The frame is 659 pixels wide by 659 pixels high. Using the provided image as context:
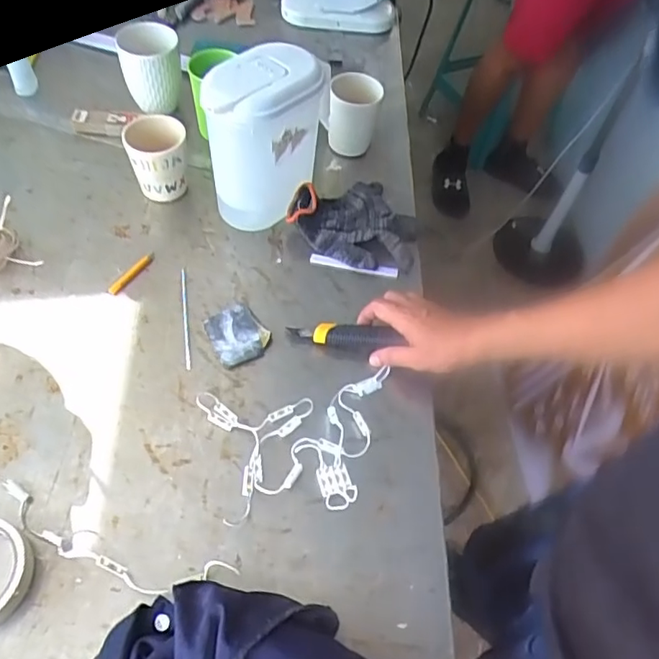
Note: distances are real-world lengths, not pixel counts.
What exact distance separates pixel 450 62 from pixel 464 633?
1772 millimetres

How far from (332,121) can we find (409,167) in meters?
0.176

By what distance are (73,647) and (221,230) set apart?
0.482m

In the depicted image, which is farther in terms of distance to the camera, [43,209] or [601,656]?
[43,209]

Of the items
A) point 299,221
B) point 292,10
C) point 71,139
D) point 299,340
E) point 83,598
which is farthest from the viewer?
point 292,10

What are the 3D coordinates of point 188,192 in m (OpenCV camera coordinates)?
(-0.196, -0.190, 0.794)

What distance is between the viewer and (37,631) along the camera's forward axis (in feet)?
1.543

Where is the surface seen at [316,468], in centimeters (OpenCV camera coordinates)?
(-1.2, 13.5, 55.6)

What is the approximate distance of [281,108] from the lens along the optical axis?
0.601 m

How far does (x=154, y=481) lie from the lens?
0.545 metres

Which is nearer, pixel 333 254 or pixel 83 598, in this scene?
pixel 83 598

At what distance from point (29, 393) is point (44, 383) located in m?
0.017

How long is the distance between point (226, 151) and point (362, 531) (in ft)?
1.428

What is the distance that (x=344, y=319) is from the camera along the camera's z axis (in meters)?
0.668

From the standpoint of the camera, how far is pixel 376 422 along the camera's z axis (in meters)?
0.588

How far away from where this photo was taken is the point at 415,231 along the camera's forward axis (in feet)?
2.522

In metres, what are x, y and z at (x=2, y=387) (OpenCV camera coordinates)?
(-0.341, 0.060, 0.596)

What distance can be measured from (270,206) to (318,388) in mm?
255

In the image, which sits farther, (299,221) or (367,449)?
(299,221)

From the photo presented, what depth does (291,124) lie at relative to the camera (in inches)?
25.05

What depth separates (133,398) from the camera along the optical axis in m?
0.597

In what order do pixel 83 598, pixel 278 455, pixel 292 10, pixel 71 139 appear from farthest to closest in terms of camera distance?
pixel 292 10, pixel 71 139, pixel 278 455, pixel 83 598

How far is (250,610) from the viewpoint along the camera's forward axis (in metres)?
0.451
